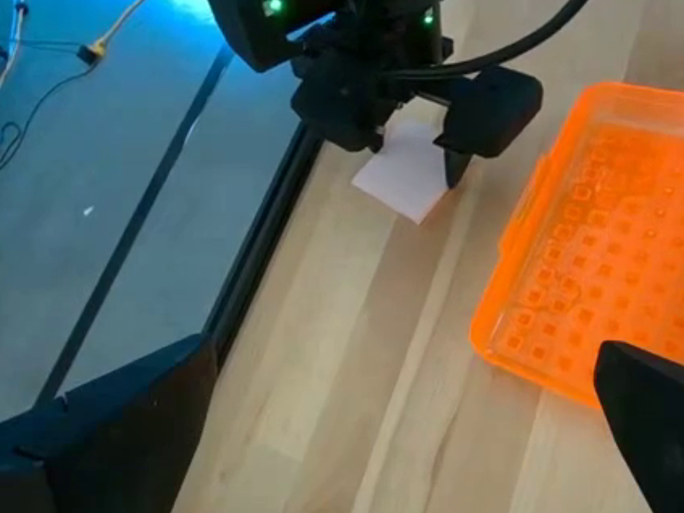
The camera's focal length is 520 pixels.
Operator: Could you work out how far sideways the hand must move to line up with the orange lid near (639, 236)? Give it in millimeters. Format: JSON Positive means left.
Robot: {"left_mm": -175}
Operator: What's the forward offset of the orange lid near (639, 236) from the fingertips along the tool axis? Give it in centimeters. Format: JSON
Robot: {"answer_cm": 23.7}
